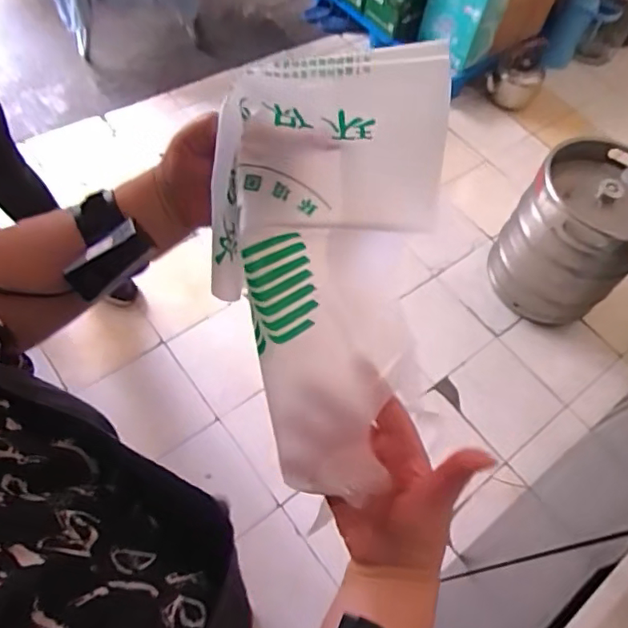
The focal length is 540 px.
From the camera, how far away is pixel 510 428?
1.769 metres

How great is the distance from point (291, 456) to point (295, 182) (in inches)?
7.55

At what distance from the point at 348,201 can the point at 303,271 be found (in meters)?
0.059

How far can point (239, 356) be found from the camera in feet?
5.841

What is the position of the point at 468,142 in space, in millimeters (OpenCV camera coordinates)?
(738, -818, 2571)

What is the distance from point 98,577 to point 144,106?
2627mm

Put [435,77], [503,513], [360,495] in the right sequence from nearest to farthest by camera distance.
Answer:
[435,77]
[360,495]
[503,513]

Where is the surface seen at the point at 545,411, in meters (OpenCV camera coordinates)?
(0.762, 0.321, 1.773)

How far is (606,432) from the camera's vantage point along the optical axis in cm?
156.5

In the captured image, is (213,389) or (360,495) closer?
(360,495)

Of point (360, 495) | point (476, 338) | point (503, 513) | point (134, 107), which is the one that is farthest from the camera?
point (134, 107)

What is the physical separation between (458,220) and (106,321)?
1.479 m

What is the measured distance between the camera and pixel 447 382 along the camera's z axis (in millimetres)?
1869

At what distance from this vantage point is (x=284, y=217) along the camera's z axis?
361 millimetres

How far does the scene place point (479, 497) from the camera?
158.3 cm

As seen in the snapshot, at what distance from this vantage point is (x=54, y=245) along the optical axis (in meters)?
0.438

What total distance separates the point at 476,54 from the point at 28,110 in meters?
2.073

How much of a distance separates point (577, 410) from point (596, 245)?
576 millimetres

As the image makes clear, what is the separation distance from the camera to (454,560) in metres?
1.450

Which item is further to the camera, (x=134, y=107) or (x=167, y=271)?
(x=134, y=107)

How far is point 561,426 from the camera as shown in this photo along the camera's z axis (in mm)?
1744

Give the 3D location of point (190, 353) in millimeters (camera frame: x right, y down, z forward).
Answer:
(-411, 132, 1785)

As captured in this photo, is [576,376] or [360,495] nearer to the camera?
[360,495]
